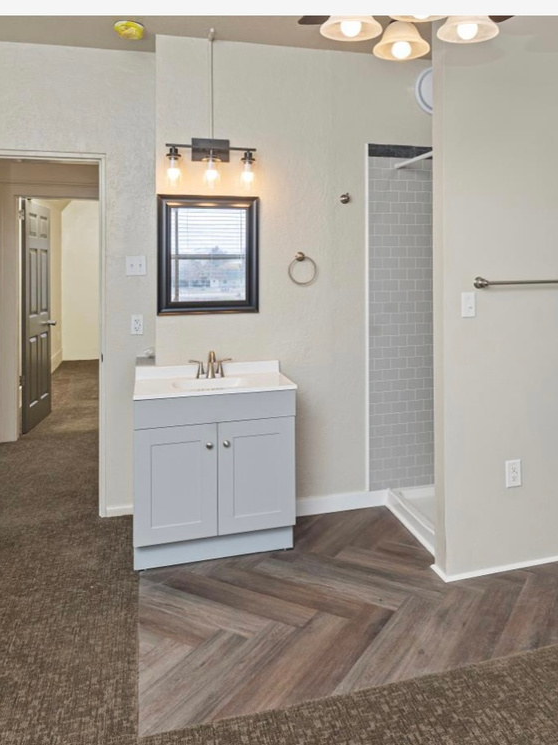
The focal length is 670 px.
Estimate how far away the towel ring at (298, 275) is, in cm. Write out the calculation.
Edges: (301, 251), (301, 287)
Actual span ≈ 20.1 cm
Span in pixels = 287 − 251 = 36 px
Distance = focal length × actual span / span in pixels = 670 × 20.1 / 36 = 374.1 cm
